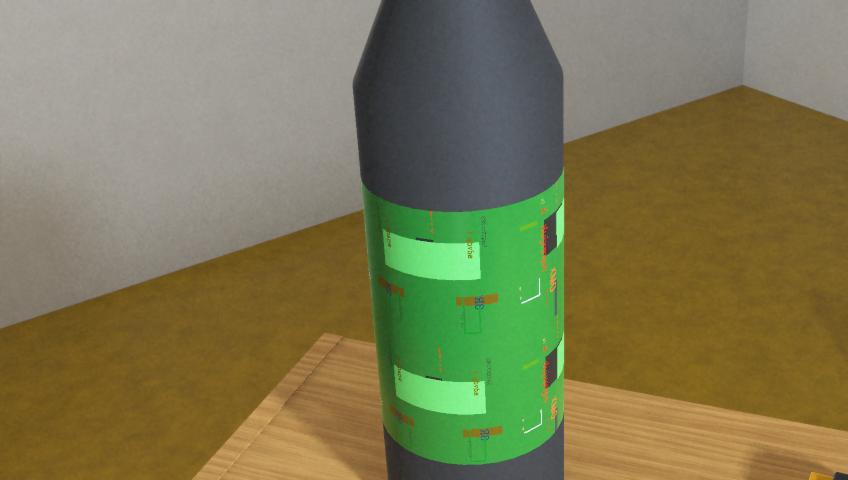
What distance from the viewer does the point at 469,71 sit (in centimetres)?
38.8

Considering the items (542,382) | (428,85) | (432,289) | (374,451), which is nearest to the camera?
(428,85)

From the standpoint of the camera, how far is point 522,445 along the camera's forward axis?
45.8cm

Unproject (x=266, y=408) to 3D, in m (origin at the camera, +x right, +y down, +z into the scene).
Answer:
(-0.076, 0.081, 0.566)

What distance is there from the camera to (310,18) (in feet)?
11.877

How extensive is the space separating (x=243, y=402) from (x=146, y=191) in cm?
84.1

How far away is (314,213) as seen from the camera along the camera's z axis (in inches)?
153.32

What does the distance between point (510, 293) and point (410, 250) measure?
4.0cm

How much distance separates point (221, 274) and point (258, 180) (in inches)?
12.80

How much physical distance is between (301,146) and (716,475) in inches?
131.21

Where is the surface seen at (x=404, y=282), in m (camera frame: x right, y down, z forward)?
(-0.007, 0.016, 0.428)

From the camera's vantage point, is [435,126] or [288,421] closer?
[435,126]

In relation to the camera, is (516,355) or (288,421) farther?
(288,421)

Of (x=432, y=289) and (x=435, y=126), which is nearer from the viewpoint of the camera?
(x=435, y=126)

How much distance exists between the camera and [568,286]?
345.8 cm

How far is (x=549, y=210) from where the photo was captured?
0.423 metres

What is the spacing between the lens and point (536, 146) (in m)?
0.406

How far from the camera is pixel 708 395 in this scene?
2939 millimetres

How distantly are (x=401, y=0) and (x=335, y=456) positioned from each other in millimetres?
227

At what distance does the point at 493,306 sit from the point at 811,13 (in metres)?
4.347

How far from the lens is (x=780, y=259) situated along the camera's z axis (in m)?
3.529

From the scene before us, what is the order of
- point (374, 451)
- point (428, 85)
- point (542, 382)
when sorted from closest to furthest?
point (428, 85), point (542, 382), point (374, 451)

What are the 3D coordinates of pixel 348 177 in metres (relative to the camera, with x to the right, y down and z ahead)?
(-0.252, -0.209, 3.917)
